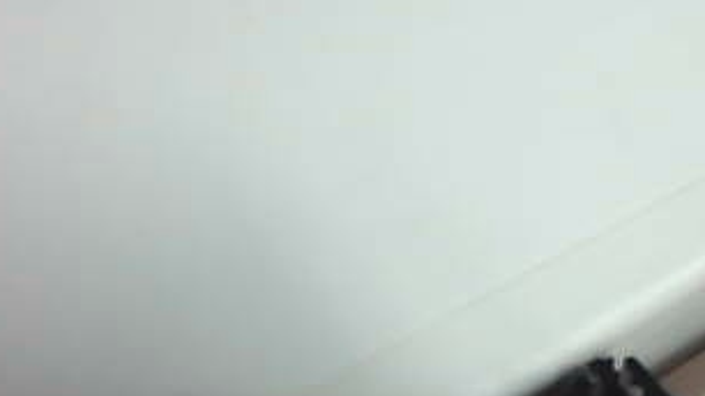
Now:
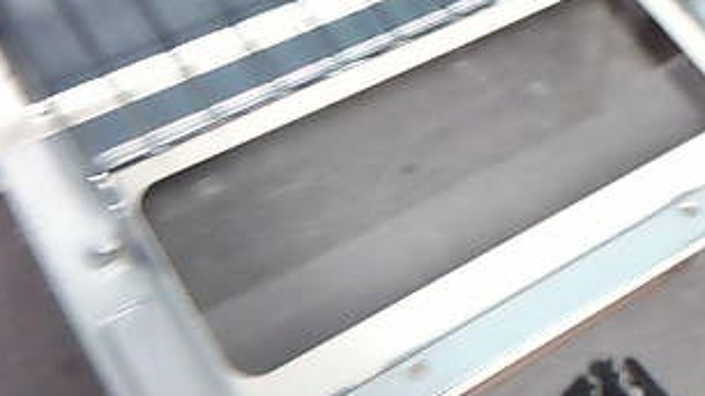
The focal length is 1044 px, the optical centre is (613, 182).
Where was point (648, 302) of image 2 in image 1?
out of view
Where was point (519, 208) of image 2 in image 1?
out of view
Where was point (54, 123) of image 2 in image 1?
out of view
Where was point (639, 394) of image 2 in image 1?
on the gripper
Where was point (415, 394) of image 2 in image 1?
out of view
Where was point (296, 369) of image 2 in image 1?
out of view
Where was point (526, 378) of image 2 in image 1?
out of view
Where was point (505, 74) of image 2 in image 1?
out of view
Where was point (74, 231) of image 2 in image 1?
out of view
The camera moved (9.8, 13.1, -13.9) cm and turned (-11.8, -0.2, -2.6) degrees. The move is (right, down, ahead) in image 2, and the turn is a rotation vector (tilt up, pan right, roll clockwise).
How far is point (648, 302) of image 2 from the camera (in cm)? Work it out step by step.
Same point in image 1: out of view, so can't triangulate
Depth ≈ 42.9 cm
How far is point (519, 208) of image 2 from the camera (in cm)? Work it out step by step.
Same point in image 1: out of view, so can't triangulate
Depth ≈ 44.3 cm
